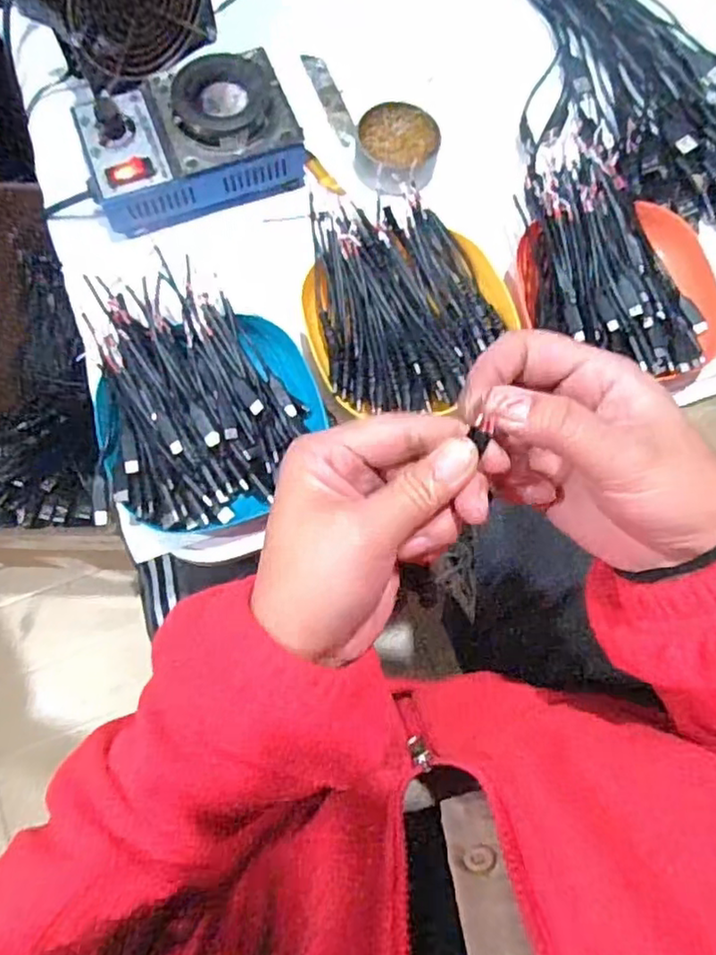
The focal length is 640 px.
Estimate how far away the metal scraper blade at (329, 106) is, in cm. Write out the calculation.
Opposite edges: (311, 55), (353, 148)
Real size ≈ 8.3 cm
Size in the image = sqrt((353 - 311)^2 + (148 - 55)^2) = 102 px
Distance from the camera = focal length * real size / size in the image = 640 * 8.3 / 102 = 52.1 cm
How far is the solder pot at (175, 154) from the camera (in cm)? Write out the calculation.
Opposite edges: (88, 170), (292, 110)
Real size ≈ 15.5 cm
Size in the image = sqrt((292 - 88)^2 + (170 - 110)^2) = 213 px
Distance from the camera = focal length * real size / size in the image = 640 * 15.5 / 213 = 46.6 cm
